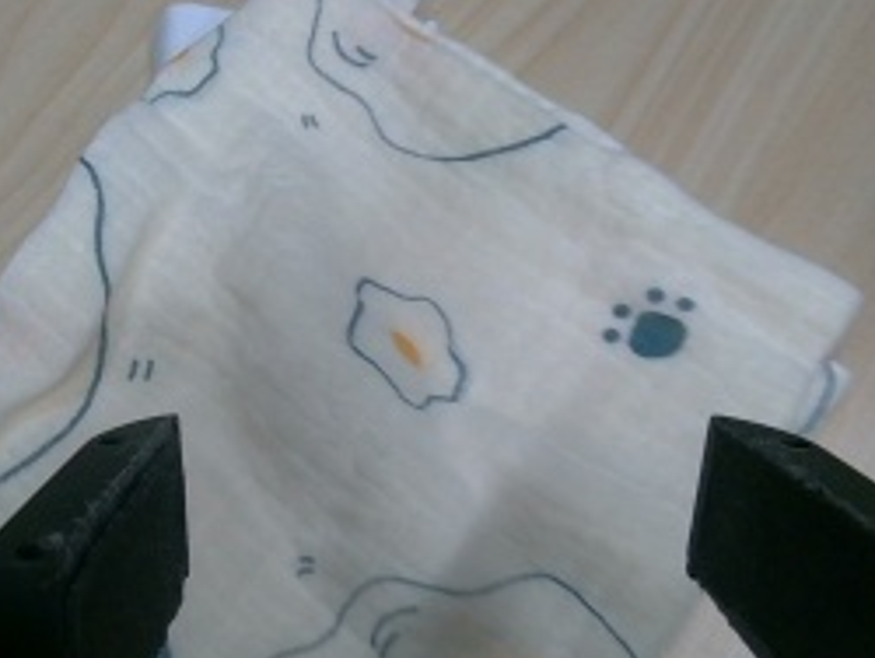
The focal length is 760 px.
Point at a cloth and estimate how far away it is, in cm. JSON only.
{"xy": [355, 264], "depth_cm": 17.3}
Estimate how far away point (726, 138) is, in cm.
18.6
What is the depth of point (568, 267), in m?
0.161
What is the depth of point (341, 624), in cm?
14.5
